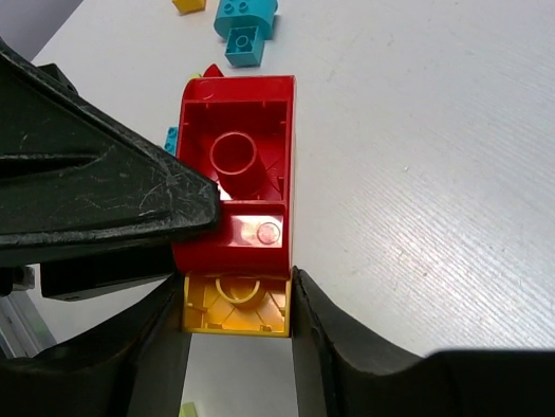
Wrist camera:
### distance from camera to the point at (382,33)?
Roughly 403 mm

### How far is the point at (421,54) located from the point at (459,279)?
Roughly 204 mm

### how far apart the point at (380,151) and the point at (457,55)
Roughly 108 mm

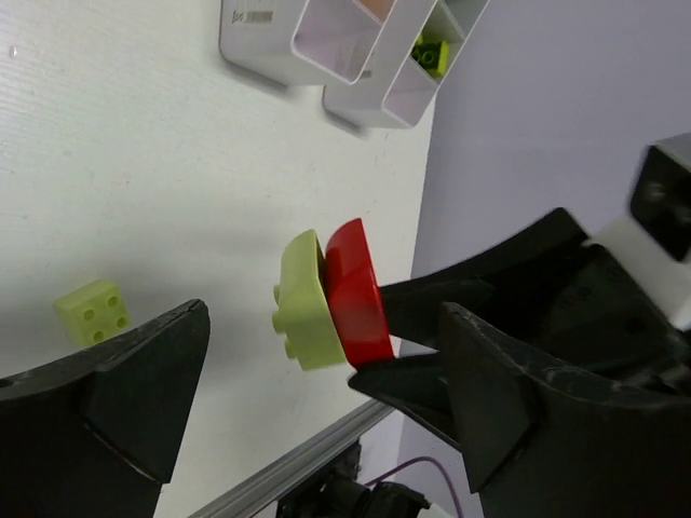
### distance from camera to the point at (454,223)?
Roughly 761 mm

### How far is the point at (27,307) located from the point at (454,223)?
Roughly 655 mm

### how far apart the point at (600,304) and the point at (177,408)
Roughly 175 mm

